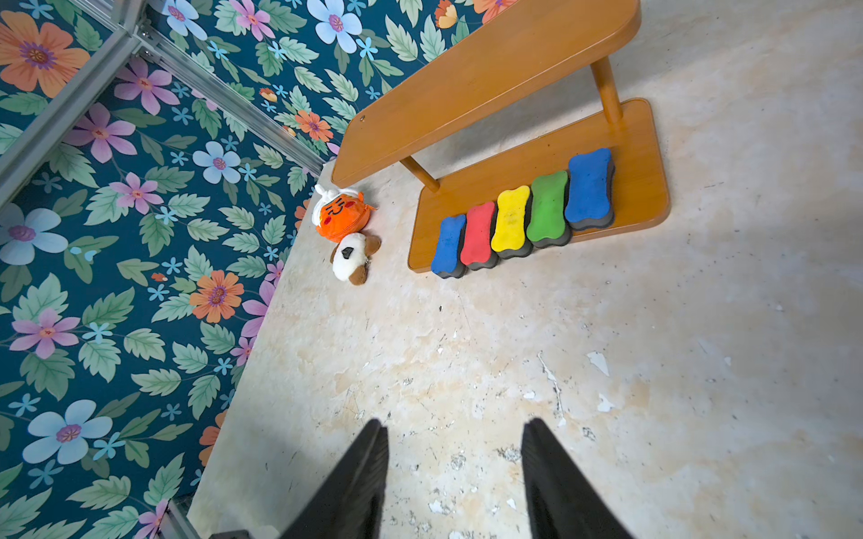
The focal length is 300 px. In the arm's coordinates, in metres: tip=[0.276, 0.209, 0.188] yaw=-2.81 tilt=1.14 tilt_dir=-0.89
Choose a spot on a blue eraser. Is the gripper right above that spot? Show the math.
Blue eraser: at (589, 212)
Going straight down, the gripper lands at: (595, 452)
Offset right in the picture ~ 0.043 m
Offset up in the picture ~ 0.164 m
Picture right, in the arm's axes = (cos(yaw), sin(yaw)) = (cos(-2.81), sin(-2.81)) = (-0.946, -0.326)
Picture up, in the arm's axes = (-sin(yaw), cos(yaw)) = (0.326, -0.946)
Move = offset right * picture right + offset up * picture up = 0.043 * (-0.946, -0.326) + 0.164 * (0.326, -0.946) = (0.013, -0.169) m
New position = tip + move = (0.276, 0.209) + (0.013, -0.169) = (0.289, 0.040) m
Length of the move = sqrt(0.013**2 + (-0.169)**2) = 0.169 m
Lined up (within 0.02 m)? 0.169 >= 0.02, so no
